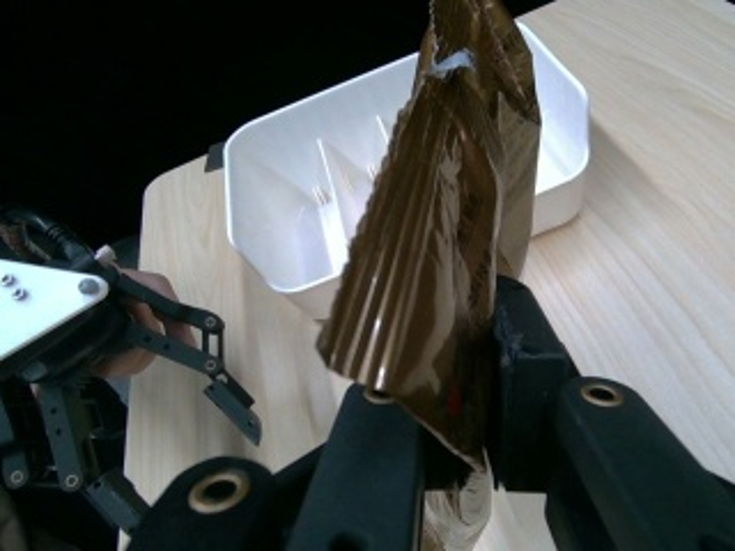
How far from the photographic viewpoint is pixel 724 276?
280mm

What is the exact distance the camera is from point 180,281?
45.0 centimetres

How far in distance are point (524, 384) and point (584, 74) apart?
17.69 inches

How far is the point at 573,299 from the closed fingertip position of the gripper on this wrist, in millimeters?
226

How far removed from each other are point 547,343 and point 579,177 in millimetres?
263

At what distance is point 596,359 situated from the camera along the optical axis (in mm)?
279

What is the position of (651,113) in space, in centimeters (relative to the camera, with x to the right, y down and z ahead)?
(22.7, -13.0, 37.9)

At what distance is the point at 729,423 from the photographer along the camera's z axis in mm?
235

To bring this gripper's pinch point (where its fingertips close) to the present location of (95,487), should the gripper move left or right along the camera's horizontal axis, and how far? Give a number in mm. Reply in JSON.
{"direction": "left", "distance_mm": 145}

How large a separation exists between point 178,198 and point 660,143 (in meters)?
0.449

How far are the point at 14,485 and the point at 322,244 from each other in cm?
24.6

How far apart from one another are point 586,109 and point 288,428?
270 mm

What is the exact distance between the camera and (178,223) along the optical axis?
0.503 metres

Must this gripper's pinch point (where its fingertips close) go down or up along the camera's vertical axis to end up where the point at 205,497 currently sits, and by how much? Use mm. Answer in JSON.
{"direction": "down", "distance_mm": 17}

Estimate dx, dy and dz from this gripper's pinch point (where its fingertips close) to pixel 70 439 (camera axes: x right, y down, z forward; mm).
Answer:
(-157, 68, 134)

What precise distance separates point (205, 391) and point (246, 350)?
4.49 inches

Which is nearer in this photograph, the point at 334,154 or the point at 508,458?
the point at 508,458

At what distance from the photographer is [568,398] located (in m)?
0.069

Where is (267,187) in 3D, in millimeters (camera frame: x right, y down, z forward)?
(-78, -71, 406)

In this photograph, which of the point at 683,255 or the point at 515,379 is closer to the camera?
the point at 515,379

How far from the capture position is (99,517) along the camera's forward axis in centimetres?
42.8

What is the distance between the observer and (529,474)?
0.251 ft

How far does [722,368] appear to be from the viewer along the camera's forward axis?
251 mm

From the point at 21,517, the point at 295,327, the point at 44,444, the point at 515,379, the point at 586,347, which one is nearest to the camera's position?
the point at 515,379

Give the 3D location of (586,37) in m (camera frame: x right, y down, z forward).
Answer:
(0.214, -0.232, 0.468)

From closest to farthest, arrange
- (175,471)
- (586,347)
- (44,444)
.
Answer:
(44,444)
(586,347)
(175,471)

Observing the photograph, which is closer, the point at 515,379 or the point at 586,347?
the point at 515,379
